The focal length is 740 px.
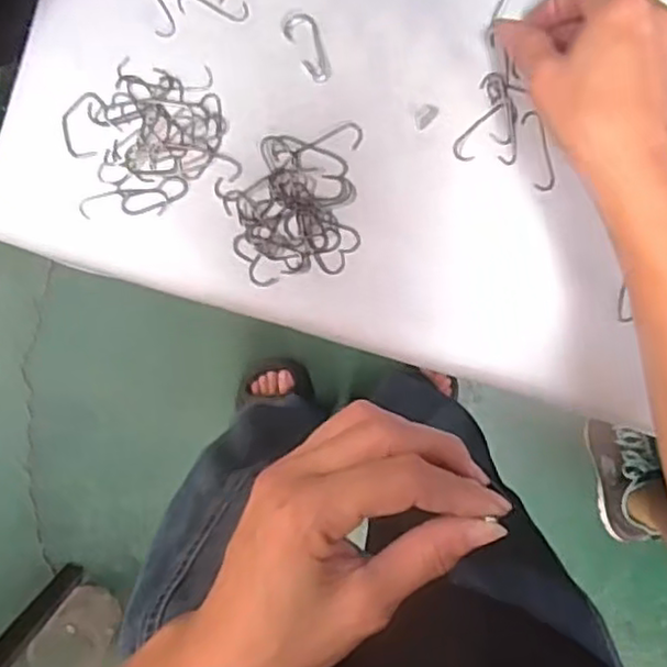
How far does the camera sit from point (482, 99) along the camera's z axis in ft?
1.364

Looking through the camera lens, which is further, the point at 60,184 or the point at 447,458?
the point at 60,184

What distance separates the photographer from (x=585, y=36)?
0.333 metres

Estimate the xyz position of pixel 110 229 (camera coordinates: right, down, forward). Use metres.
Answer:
(-0.124, -0.058, 0.418)

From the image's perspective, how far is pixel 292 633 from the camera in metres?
0.256

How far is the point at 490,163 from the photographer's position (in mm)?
418

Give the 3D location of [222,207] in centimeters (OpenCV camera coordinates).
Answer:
(-6.2, -7.1, 41.8)

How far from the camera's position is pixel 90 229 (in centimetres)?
41.7

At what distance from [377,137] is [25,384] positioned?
3.113ft

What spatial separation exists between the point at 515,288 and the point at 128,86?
9.63 inches

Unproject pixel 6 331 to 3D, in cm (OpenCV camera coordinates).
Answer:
(-51.5, -0.3, 119.1)

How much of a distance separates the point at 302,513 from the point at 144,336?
1.035 meters

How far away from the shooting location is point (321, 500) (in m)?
0.250

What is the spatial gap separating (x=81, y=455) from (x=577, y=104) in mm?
1065

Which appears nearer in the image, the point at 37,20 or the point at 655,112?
the point at 655,112

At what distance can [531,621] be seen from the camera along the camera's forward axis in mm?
428

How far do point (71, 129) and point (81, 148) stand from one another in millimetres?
11

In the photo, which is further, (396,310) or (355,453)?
(396,310)

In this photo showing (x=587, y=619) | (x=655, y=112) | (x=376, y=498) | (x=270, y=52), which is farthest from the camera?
(x=587, y=619)

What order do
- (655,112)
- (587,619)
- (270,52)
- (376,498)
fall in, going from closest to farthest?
1. (376,498)
2. (655,112)
3. (270,52)
4. (587,619)

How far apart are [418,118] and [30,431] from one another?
0.983 metres

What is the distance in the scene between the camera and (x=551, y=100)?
339 mm

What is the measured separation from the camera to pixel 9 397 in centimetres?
119.1
